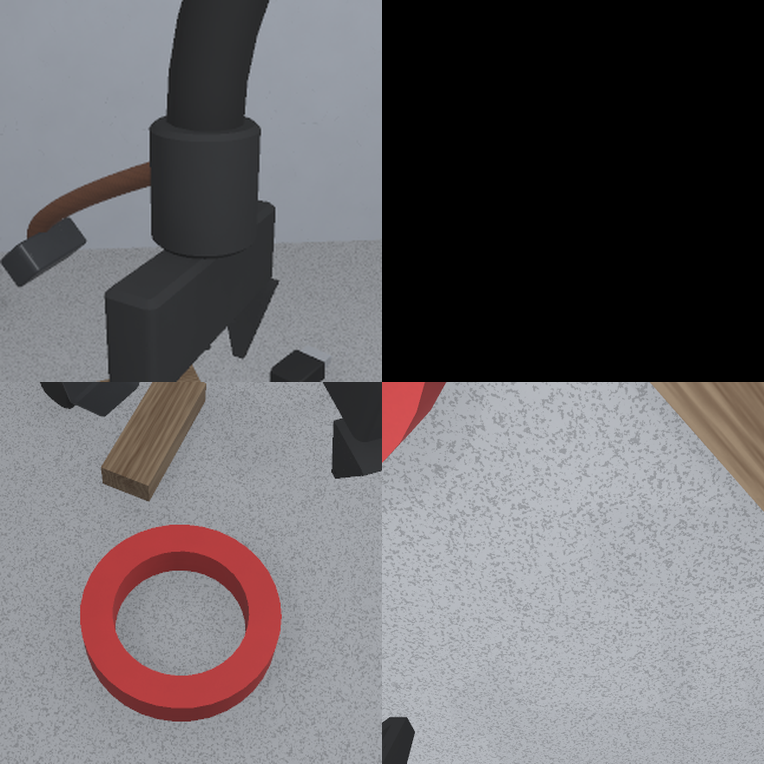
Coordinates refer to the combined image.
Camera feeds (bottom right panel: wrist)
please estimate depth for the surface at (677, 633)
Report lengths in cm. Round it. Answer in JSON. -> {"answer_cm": 18}
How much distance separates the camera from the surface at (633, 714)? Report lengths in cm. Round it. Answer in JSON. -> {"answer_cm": 22}
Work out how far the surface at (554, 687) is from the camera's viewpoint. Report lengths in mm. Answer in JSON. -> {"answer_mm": 211}
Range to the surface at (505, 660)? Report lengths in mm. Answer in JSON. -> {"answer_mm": 200}
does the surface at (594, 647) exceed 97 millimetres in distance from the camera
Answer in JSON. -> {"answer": true}
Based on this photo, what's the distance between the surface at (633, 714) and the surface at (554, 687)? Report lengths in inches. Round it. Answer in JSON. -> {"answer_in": 2}
